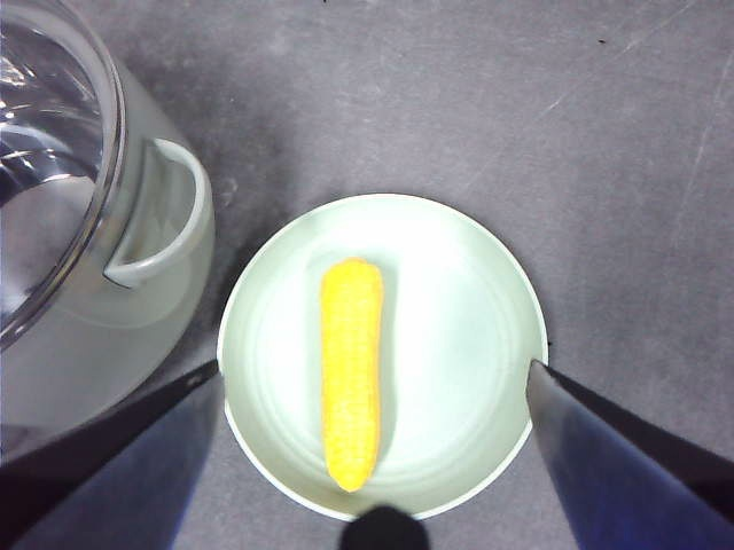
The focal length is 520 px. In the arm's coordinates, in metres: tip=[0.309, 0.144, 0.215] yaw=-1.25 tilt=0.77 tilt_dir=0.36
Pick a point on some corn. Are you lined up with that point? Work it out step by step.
Corn: pixel (352, 371)
Spot straight below the gripper: (385, 441)
Offset right in the image ~ -0.019 m
Offset up in the image ~ 0.035 m
Image right, in the arm's axes = (cos(yaw), sin(yaw)) = (cos(-1.25), sin(-1.25)) = (0.315, -0.949)
Image up, in the arm's axes = (-sin(yaw), cos(yaw)) = (0.949, 0.315)
Move = offset right * image right + offset up * image up = -0.019 * (0.315, -0.949) + 0.035 * (0.949, 0.315) = (0.027, 0.029) m
Target = tip + move = (0.309, 0.144) + (0.027, 0.029) = (0.336, 0.173) m
Length of the move = sqrt(0.027**2 + 0.029**2) = 0.040 m
Lined up (within 0.02 m)? 0.040 >= 0.02, so no
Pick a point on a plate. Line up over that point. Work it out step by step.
Plate: pixel (482, 322)
Spot straight below the gripper: (385, 441)
Offset right in the image ~ 0.063 m
Offset up in the image ~ 0.074 m
Image right, in the arm's axes = (cos(yaw), sin(yaw)) = (cos(-1.25), sin(-1.25)) = (0.315, -0.949)
Image up, in the arm's axes = (-sin(yaw), cos(yaw)) = (0.949, 0.315)
Move = offset right * image right + offset up * image up = 0.063 * (0.315, -0.949) + 0.074 * (0.949, 0.315) = (0.090, -0.036) m
Target = tip + move = (0.309, 0.144) + (0.090, -0.036) = (0.399, 0.108) m
Length of the move = sqrt(0.090**2 + (-0.036)**2) = 0.097 m
Lined up to begin with (within 0.02 m)? 0.097 >= 0.02, so no
